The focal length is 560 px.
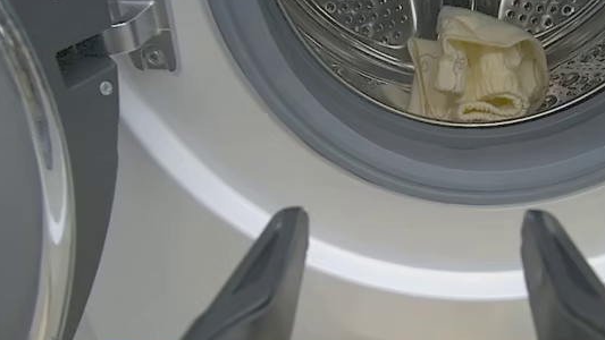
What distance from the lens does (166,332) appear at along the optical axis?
467 millimetres

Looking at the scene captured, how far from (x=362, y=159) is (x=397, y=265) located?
104 millimetres

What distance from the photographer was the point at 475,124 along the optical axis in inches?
16.88

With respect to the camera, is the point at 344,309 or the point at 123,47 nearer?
the point at 123,47

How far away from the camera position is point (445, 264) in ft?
1.364

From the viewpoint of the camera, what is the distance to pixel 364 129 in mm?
367

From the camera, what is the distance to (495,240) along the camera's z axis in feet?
1.296

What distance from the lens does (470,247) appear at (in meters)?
0.403

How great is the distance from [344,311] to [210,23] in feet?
0.779

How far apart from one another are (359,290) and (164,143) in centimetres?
17.3

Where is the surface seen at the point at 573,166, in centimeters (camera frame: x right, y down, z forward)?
(17.9, -0.2, 34.5)

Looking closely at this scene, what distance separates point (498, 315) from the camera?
41.7 centimetres

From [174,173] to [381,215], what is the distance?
0.139m

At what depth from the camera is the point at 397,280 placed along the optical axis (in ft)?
1.370

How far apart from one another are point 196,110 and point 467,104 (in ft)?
0.705

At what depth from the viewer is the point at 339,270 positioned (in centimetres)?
41.1

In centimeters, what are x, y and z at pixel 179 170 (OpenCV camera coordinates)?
(-7.3, 0.0, 36.3)

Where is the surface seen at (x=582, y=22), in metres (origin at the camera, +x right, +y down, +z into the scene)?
(0.328, -0.175, 0.603)

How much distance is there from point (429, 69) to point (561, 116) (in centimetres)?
10.8
